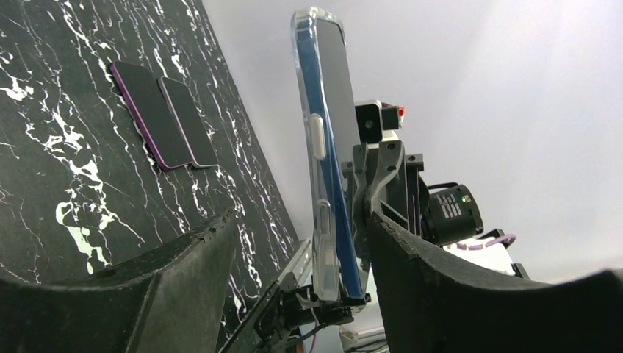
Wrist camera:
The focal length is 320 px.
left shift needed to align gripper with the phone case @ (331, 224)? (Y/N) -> N
